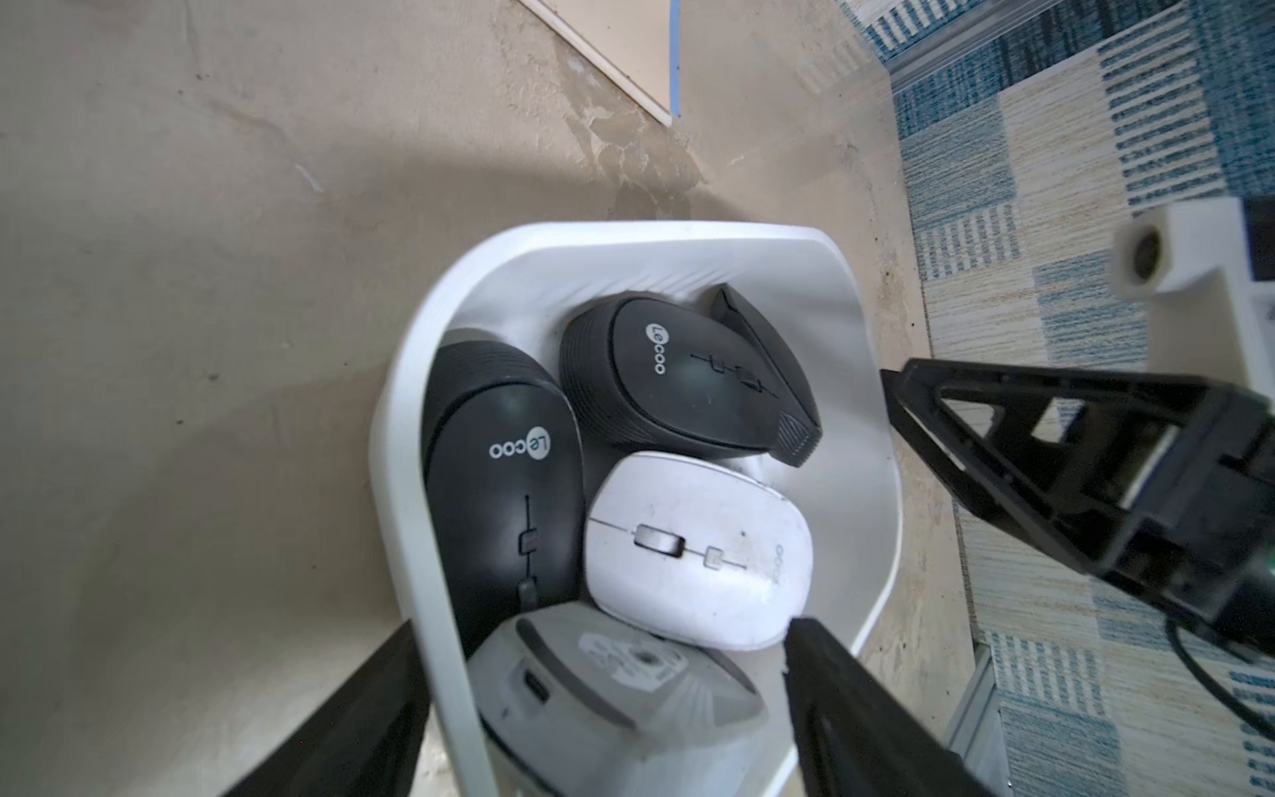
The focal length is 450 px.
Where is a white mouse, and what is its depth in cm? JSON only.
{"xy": [697, 543], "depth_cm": 13.0}
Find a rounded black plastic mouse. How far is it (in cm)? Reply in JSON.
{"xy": [666, 383], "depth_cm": 14.9}
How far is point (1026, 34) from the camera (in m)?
0.557
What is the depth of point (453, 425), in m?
0.109
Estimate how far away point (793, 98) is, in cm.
36.7
